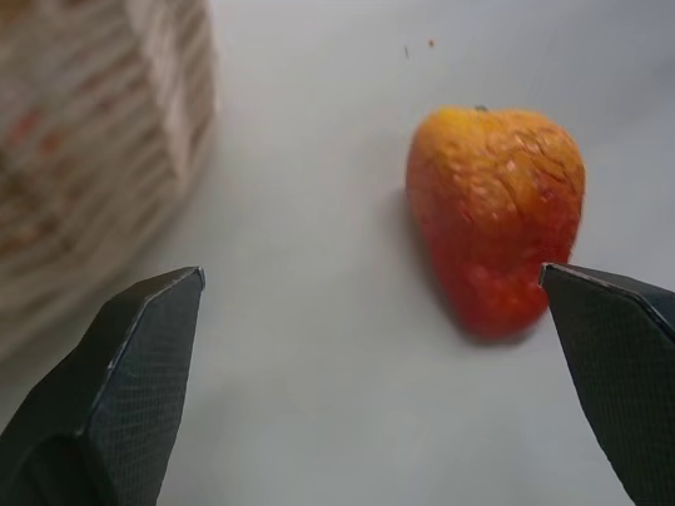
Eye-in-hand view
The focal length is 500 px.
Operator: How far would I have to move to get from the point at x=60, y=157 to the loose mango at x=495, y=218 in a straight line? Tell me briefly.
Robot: It's about 11.2 centimetres.
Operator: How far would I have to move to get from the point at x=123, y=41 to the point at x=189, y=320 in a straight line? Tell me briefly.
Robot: It's about 6.0 centimetres.
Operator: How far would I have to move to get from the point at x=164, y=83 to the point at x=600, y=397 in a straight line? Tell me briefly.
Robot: It's about 11.8 centimetres.
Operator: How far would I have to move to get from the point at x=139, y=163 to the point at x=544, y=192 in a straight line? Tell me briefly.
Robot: It's about 11.3 centimetres.
